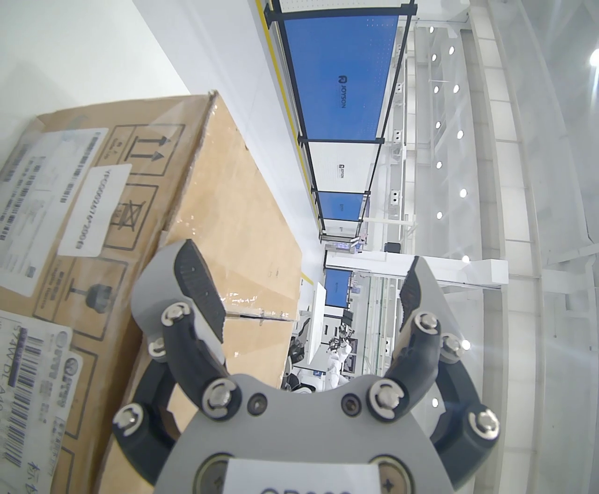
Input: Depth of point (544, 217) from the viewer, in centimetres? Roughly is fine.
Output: Depth: 414 centimetres.
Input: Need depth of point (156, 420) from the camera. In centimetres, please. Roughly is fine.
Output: Estimated at 7 centimetres.
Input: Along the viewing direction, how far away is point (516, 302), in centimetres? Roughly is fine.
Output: The camera is 453 centimetres from point (516, 302).
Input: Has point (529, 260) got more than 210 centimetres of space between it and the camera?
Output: yes
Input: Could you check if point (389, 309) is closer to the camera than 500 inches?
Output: yes
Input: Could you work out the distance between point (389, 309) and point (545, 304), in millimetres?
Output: 3626 millimetres or so.
